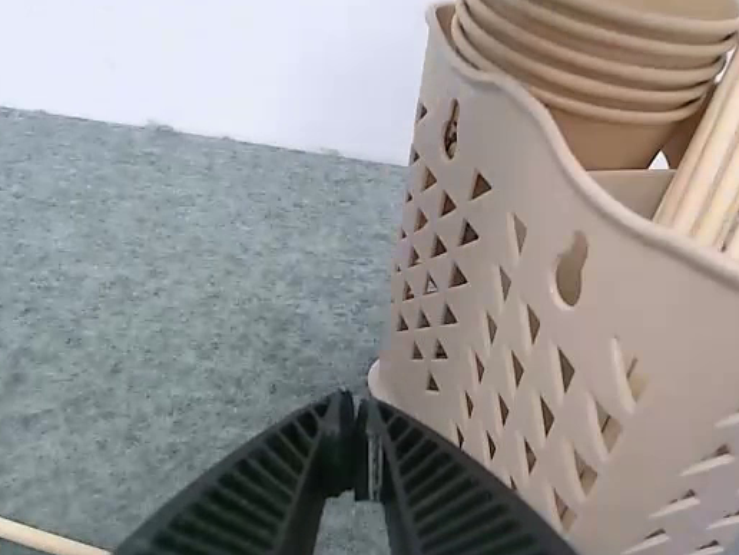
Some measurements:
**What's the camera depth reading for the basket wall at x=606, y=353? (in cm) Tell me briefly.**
Depth: 13.9 cm.

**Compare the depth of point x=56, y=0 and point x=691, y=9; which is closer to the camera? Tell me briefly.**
Point x=691, y=9 is the nearer one.

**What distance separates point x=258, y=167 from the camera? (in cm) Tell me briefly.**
43.2 cm from the camera.

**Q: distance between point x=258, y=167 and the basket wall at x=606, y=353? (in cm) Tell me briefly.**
About 33.1 cm.

